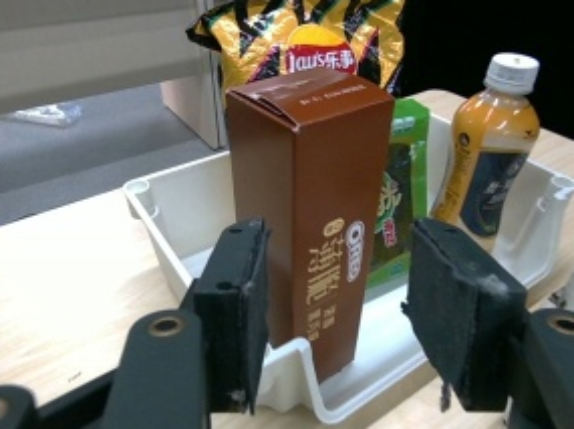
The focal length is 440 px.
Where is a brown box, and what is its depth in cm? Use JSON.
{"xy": [309, 115], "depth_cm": 16.4}
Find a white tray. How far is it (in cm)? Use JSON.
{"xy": [180, 196], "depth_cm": 35.2}
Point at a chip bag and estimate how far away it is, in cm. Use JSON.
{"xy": [309, 27], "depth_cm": 30.3}
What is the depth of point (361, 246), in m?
0.227
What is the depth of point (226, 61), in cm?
28.1
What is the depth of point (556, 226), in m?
0.333
